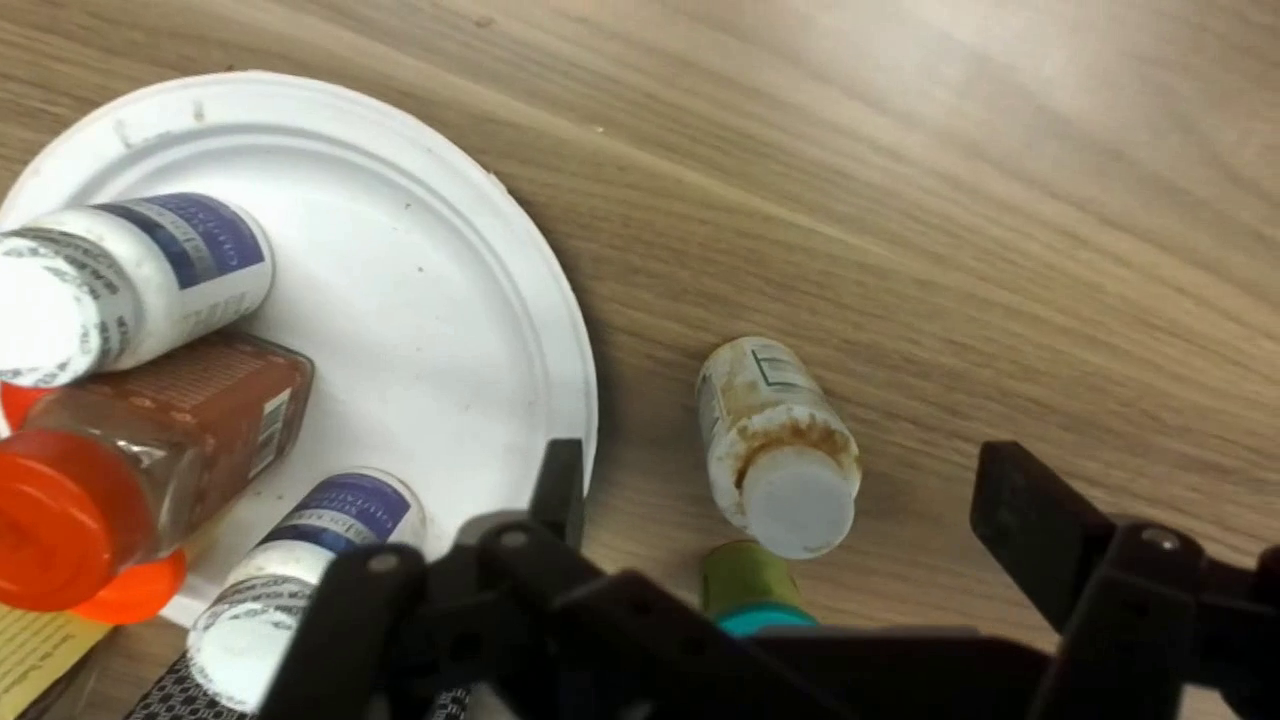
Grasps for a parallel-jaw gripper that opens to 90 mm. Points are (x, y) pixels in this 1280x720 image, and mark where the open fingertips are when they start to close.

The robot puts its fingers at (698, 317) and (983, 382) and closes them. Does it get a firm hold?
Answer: No

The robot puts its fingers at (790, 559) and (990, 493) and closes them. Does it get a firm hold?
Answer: No

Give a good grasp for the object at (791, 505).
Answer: [[670, 485], [885, 412]]

